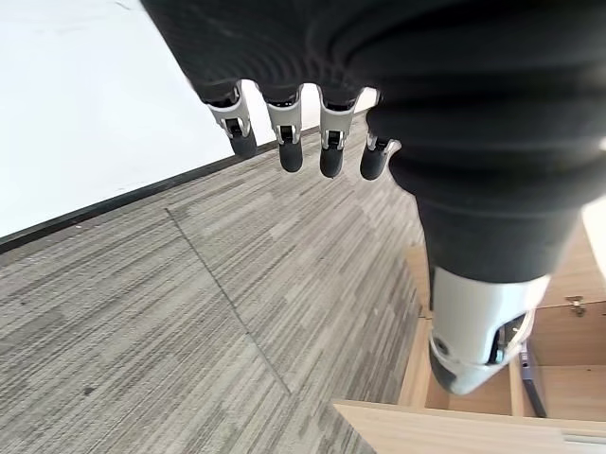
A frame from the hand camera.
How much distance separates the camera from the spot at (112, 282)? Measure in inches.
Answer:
Roughly 21.6 inches.
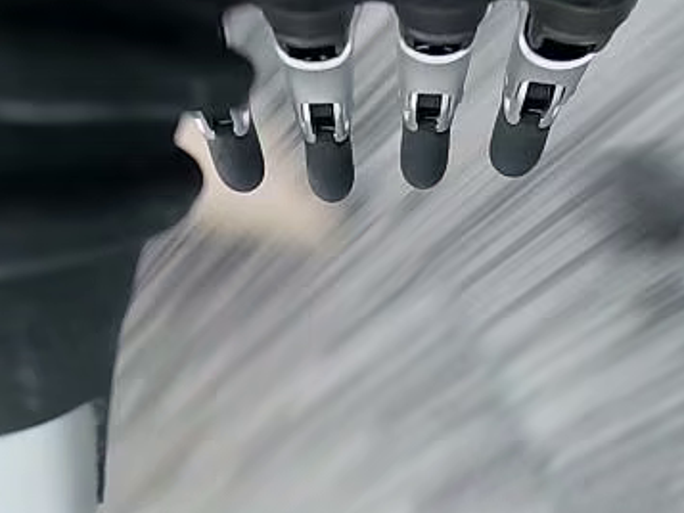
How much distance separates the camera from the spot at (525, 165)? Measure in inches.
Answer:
Roughly 7.9 inches.
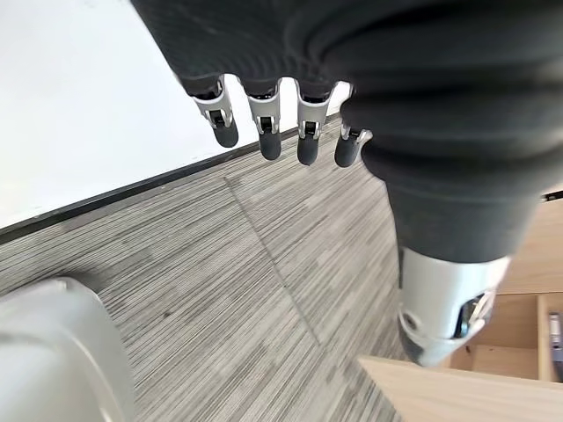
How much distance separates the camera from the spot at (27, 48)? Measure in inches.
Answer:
Roughly 12.1 inches.
